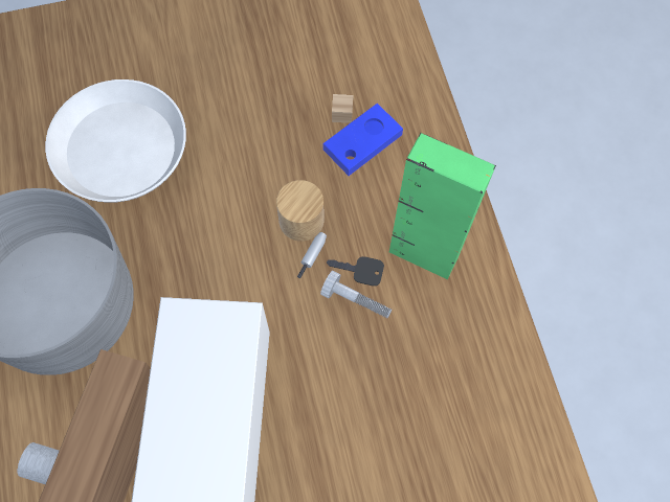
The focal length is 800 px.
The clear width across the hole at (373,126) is 2 centimeters.
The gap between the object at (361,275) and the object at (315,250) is 1 centimeter.
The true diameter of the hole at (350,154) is 1 centimeter.
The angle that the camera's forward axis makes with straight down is 22°.
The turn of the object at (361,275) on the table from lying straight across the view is 14°.
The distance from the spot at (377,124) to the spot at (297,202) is 13 centimeters.
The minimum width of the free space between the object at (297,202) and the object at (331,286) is 4 centimeters.
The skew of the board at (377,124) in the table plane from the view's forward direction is 49°.
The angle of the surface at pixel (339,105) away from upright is 90°.
